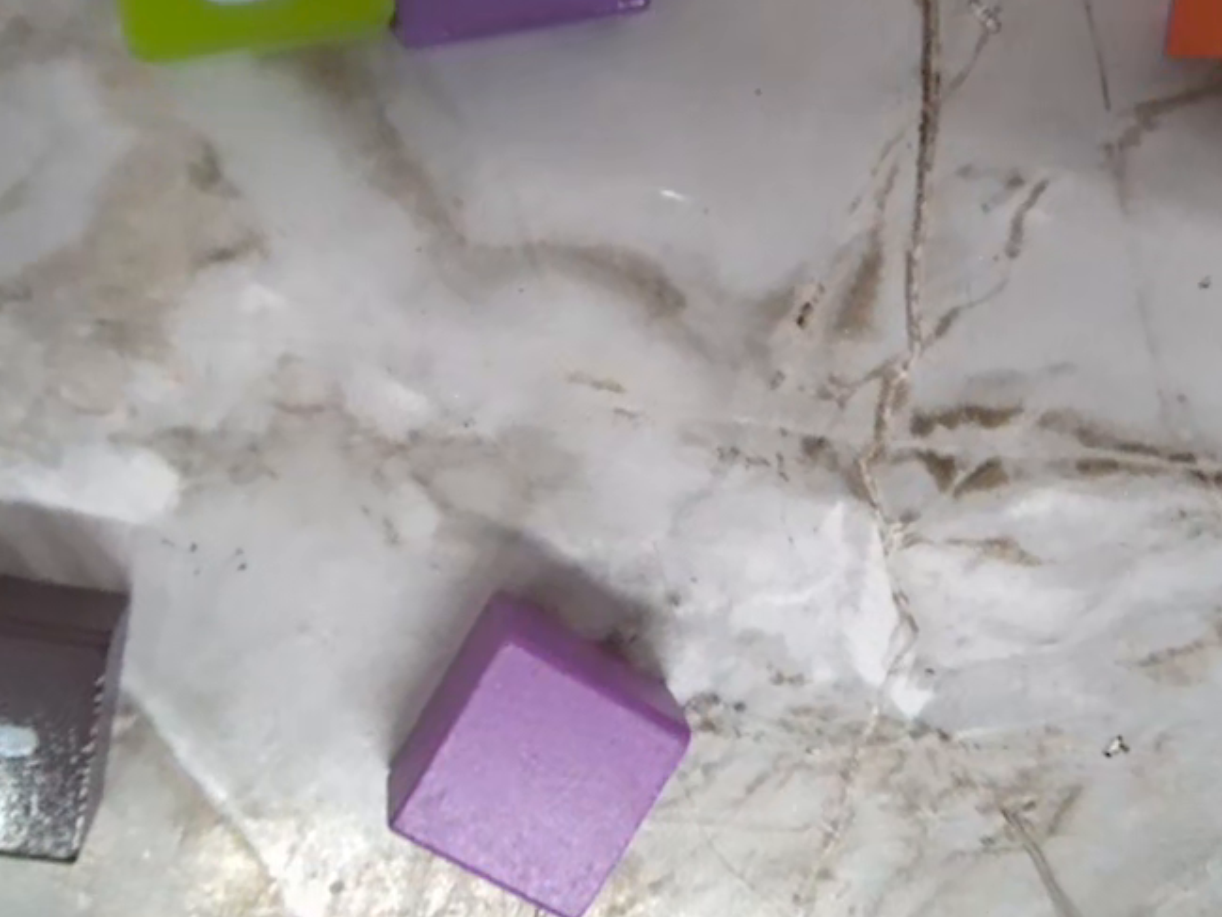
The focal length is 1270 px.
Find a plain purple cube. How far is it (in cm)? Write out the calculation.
Position in the image: (531, 757)
Endpoints: (432, 696), (643, 823)
Size in the image = √((643 − 432)² + (823 − 696)²) = 246 px
Physical size ≈ 3.2 cm
Distance = focal length × physical size / size in the image = 1270 × 3.2 / 246 = 16.5 cm
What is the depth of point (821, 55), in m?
0.168
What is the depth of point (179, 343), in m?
0.161
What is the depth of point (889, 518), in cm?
18.4
